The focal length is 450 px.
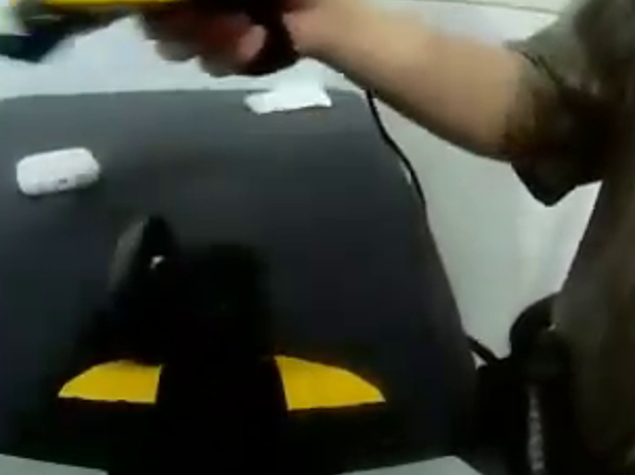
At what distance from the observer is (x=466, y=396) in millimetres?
129

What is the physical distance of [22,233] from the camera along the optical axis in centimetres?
20.4

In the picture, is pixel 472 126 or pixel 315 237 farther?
pixel 472 126

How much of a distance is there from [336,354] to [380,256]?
0.231 ft

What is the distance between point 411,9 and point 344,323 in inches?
23.82

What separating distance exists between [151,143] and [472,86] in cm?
27.0

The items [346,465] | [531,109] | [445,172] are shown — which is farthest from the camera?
[445,172]

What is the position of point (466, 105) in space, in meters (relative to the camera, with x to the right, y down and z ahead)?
(0.107, -0.087, 0.291)

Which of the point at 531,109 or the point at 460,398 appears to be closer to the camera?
the point at 460,398

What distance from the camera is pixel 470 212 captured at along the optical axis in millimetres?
757

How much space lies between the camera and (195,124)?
431 mm

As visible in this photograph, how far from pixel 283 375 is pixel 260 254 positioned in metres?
0.105

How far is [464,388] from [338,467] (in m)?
0.069

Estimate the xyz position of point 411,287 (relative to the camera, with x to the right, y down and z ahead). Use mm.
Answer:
(40, 22, 183)

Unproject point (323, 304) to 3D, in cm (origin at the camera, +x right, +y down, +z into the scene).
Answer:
(0.3, 2.6, 17.2)

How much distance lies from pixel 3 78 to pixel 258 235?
30.18 inches

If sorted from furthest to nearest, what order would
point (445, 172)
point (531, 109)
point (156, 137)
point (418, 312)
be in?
point (445, 172) > point (156, 137) > point (531, 109) > point (418, 312)

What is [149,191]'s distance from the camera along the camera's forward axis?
0.873ft

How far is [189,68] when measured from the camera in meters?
0.657

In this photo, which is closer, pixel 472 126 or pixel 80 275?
pixel 80 275

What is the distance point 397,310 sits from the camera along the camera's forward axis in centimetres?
16.9

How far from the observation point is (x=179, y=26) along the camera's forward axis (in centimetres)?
17.0

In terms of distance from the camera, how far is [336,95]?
0.586 m
